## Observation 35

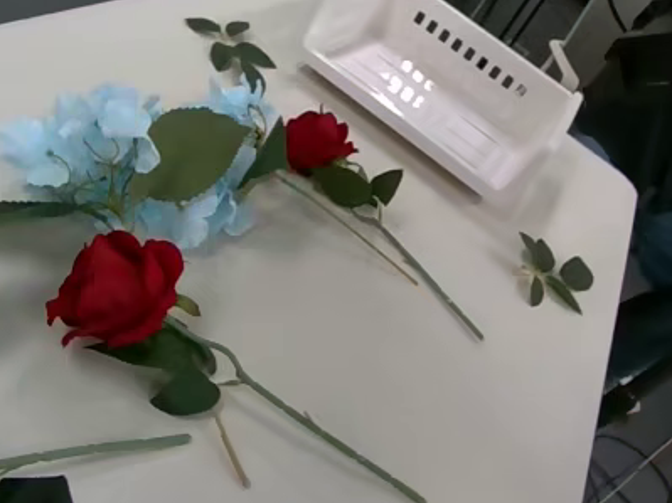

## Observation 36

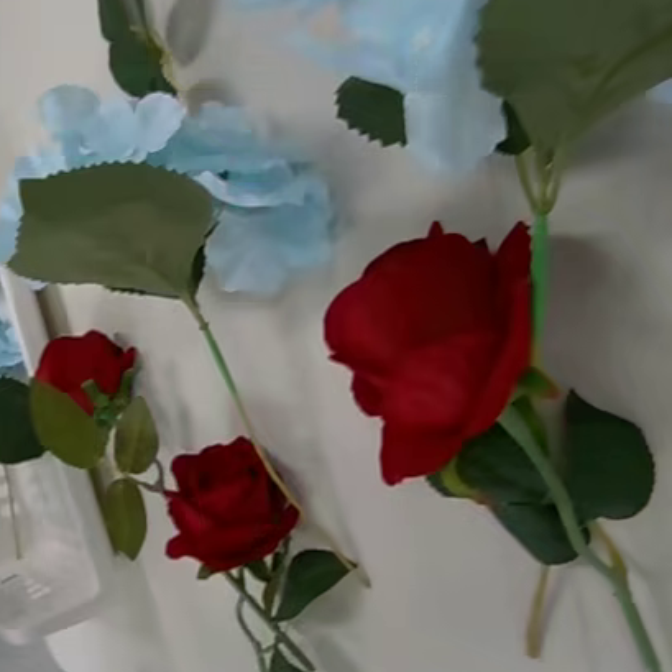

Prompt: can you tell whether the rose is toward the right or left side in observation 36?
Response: right

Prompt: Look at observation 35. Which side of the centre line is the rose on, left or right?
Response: left

